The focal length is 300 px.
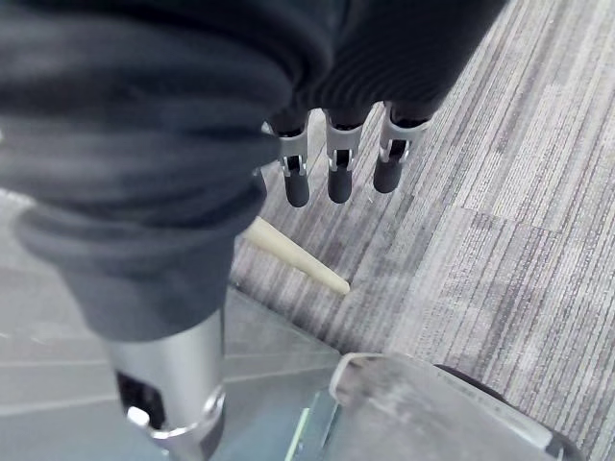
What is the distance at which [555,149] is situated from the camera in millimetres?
450

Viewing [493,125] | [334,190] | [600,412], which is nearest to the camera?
[334,190]

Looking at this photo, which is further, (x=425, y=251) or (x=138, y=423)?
(x=425, y=251)

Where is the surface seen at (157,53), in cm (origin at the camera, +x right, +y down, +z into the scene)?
(-1.8, -2.5, 4.0)

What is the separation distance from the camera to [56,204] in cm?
4.8

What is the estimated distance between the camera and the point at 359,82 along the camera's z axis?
7.7 centimetres

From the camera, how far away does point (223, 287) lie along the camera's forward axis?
0.068 meters

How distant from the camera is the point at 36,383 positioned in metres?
0.159

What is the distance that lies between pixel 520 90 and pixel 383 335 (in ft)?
1.507

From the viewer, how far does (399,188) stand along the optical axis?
21.41 inches

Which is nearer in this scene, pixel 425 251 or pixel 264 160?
pixel 264 160

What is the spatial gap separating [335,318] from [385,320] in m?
0.084

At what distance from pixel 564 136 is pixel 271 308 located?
1.796 ft

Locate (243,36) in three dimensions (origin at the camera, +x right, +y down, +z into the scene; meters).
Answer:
(-0.007, -0.031, 0.046)

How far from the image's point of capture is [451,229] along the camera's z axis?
48.3 centimetres

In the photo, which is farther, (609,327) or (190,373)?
(609,327)

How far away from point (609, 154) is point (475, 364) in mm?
348

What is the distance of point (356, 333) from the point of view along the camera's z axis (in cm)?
50.0

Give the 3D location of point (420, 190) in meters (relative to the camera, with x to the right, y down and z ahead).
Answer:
(0.220, -0.094, 0.524)

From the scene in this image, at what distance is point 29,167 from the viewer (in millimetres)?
45

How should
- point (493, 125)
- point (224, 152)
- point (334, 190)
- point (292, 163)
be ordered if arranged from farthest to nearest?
point (493, 125), point (334, 190), point (292, 163), point (224, 152)

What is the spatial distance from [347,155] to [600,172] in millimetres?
479
